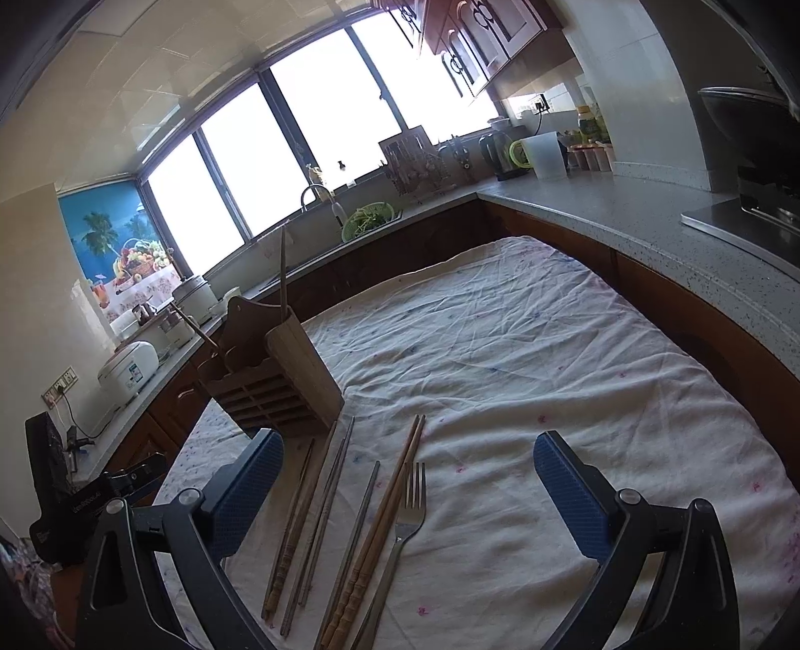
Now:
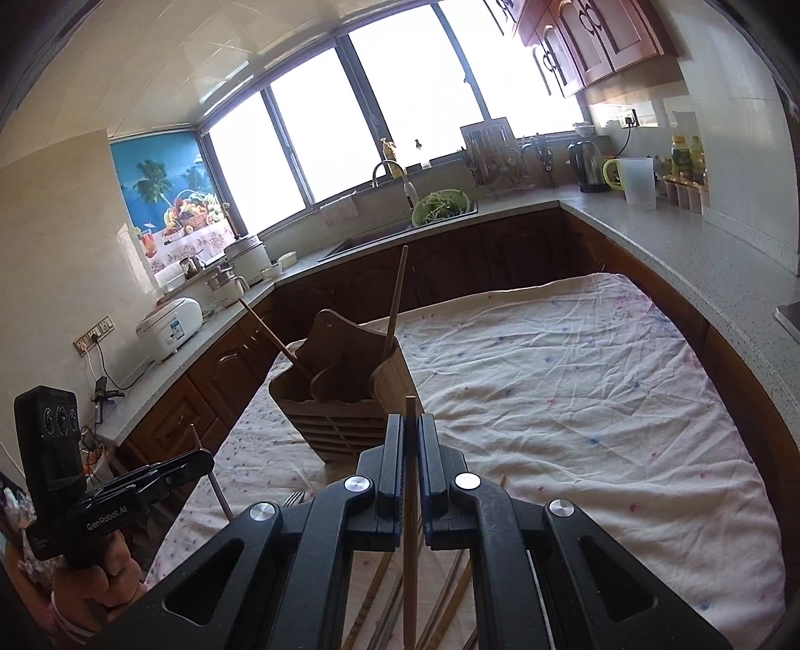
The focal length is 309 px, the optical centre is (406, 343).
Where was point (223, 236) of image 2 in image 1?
[171, 281]
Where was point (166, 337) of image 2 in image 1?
[126, 381]
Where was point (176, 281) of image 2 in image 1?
[131, 328]
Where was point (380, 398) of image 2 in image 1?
[276, 354]
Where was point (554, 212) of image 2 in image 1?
[473, 204]
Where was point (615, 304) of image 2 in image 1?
[517, 259]
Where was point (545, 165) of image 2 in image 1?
[463, 163]
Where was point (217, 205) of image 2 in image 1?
[162, 251]
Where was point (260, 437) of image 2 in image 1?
[207, 440]
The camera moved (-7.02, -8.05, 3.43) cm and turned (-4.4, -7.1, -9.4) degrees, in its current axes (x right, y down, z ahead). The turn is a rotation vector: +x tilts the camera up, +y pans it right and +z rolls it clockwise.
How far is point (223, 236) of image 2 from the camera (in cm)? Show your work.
Match in image 1: (171, 281)
Lens distortion: too large to triangulate
Depth by eye ≈ 195.0 cm
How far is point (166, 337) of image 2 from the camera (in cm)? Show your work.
Match in image 1: (126, 381)
Lens distortion: too large to triangulate
Depth by eye ≈ 105.6 cm
